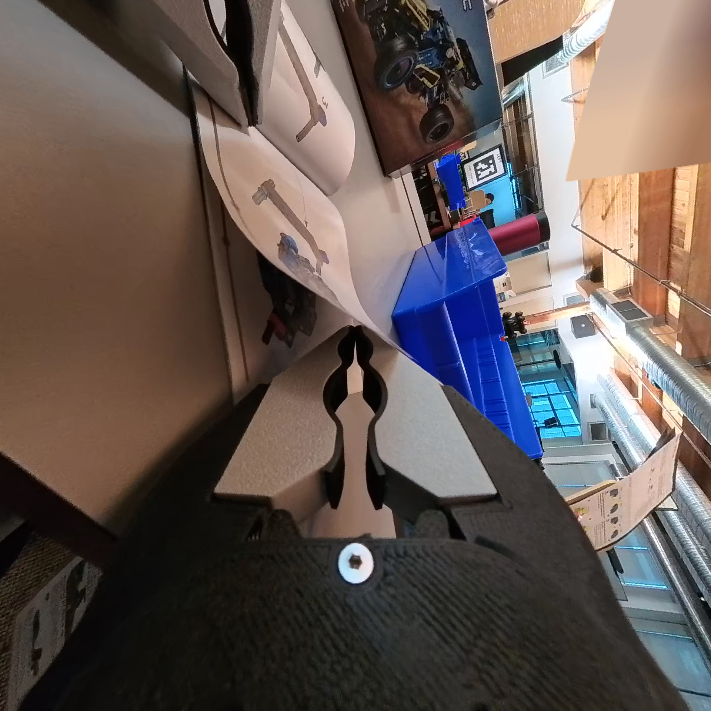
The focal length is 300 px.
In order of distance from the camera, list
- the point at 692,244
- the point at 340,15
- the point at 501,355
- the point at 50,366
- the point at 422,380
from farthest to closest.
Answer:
the point at 692,244, the point at 501,355, the point at 340,15, the point at 422,380, the point at 50,366

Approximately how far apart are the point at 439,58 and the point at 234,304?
392mm

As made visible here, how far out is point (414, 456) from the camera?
0.072m

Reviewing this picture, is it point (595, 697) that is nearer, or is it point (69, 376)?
point (595, 697)

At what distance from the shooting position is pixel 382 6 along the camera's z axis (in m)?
0.316

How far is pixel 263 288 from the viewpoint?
0.125 meters

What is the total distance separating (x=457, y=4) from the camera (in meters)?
0.300

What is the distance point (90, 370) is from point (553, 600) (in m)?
0.098

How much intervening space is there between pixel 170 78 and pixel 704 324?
593.5 cm

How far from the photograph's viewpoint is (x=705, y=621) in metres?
4.308

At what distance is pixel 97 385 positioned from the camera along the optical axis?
6.7 centimetres

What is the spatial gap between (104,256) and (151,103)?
60 millimetres

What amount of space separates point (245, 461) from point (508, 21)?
24.16 inches

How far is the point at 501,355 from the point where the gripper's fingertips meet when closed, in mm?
412

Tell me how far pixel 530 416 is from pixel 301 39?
1.301 ft

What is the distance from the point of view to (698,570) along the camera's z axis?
4352 millimetres

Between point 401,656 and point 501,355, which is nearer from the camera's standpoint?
point 401,656

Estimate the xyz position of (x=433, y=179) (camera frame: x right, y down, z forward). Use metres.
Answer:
(0.403, -0.906, 1.535)

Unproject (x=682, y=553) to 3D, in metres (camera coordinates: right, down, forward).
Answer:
(5.112, 3.096, 4.666)

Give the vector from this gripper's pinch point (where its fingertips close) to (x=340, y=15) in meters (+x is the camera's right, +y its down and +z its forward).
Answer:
(-0.017, -0.363, 0.178)

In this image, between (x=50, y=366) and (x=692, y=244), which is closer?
(x=50, y=366)

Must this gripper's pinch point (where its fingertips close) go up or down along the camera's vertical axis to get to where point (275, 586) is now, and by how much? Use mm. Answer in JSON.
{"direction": "down", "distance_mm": 51}

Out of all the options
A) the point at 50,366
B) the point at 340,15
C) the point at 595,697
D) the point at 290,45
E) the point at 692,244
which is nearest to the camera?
the point at 595,697

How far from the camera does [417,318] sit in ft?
0.845

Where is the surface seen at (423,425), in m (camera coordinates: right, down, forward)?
(0.018, 0.019, 0.081)

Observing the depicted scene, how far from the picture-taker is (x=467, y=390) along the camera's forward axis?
0.928 feet

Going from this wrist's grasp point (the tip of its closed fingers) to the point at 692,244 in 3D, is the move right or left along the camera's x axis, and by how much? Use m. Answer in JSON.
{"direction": "right", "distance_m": 4.003}
